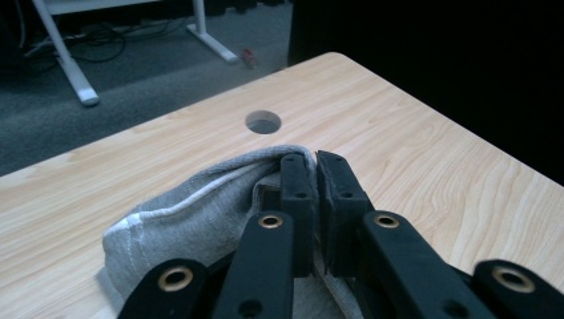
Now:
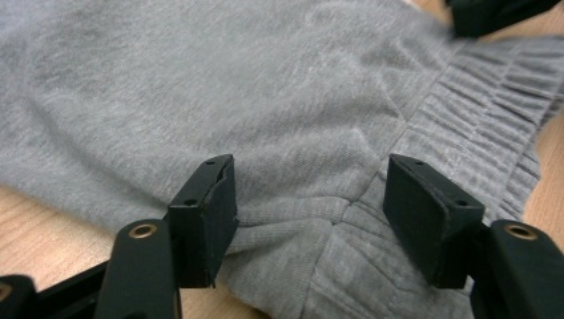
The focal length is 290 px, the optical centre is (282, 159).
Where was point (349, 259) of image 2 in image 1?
out of view
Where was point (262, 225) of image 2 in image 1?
out of view
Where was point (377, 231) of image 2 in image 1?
out of view
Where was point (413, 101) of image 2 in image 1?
out of view
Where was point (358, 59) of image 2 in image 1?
out of view
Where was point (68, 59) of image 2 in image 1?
out of view
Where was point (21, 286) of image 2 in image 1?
on the gripper
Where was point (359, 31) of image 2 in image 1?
out of view
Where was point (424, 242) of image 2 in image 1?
on the gripper
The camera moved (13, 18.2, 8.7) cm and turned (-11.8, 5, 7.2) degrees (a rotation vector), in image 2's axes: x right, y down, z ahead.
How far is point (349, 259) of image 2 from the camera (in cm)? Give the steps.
In image 1: out of view, so can't triangulate
Depth ≈ 9.2 cm
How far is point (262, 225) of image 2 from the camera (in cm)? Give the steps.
In image 1: out of view, so can't triangulate
Depth ≈ 10.1 cm
